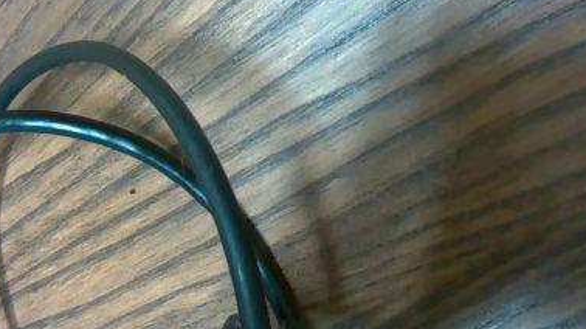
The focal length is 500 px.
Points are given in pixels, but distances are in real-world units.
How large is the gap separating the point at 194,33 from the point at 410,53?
43mm

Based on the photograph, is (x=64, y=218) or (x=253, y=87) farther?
(x=64, y=218)

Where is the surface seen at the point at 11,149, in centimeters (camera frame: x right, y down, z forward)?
(-7.1, -0.4, 12.4)

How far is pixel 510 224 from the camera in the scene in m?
0.090

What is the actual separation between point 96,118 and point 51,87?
1.4 centimetres

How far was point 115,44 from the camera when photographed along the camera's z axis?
0.352ft

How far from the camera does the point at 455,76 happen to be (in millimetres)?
87

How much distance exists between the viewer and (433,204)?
0.306 ft

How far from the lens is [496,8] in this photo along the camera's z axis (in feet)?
0.271

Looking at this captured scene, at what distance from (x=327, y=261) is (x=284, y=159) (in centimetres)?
2.3

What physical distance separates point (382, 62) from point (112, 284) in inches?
3.31

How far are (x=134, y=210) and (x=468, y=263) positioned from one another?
73mm

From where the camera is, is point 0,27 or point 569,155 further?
point 0,27

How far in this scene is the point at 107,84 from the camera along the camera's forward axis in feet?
0.362

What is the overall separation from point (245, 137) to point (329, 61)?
0.023 m

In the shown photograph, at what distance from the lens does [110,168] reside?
115 millimetres

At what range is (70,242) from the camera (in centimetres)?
12.5

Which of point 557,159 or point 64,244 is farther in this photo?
point 64,244

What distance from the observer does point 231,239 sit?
7.6 centimetres

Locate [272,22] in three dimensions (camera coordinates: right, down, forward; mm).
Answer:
(-4, -27, 95)

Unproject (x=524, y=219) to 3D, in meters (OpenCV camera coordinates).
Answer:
(0.040, 0.010, 0.089)
